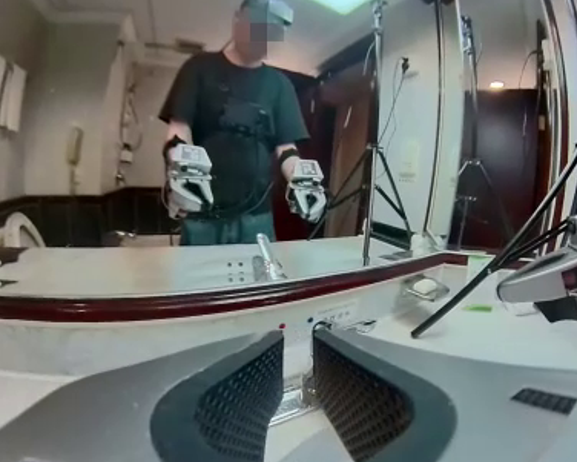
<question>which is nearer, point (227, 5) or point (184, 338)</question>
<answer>The closer one is point (184, 338).</answer>
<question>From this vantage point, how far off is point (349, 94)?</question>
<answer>1.65 m or so.</answer>
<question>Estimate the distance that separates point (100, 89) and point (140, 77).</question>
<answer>Estimated: 0.61 m.</answer>
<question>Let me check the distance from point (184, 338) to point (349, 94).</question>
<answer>roughly 1.95 m</answer>
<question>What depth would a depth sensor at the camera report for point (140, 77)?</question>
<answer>The camera is 1.58 m from point (140, 77).</answer>
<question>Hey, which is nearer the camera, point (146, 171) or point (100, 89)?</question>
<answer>The nearer one is point (100, 89).</answer>
